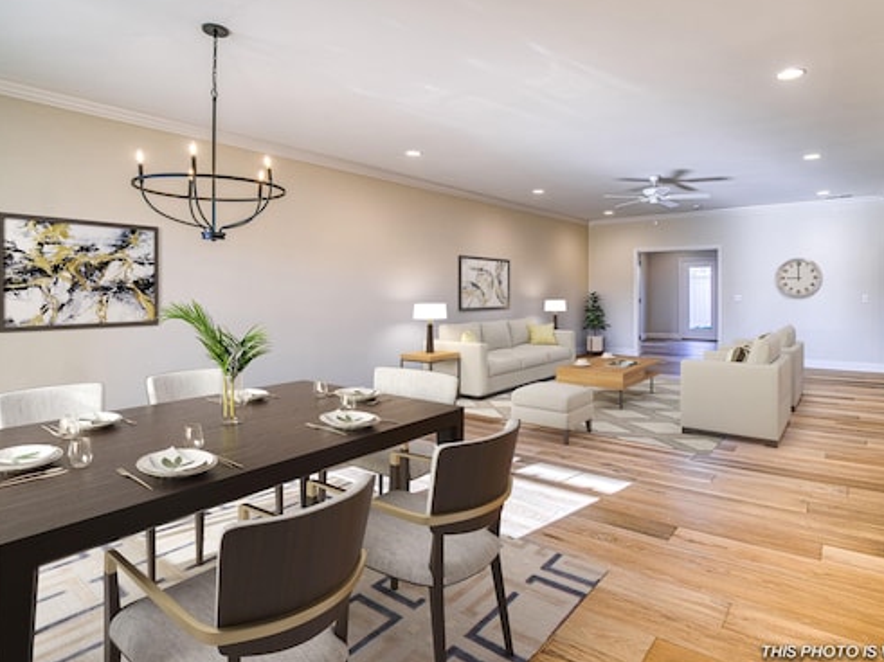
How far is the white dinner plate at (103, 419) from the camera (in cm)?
206.4
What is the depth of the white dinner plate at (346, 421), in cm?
207.8
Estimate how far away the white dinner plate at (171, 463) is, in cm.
158.5
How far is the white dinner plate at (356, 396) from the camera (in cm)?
252.1
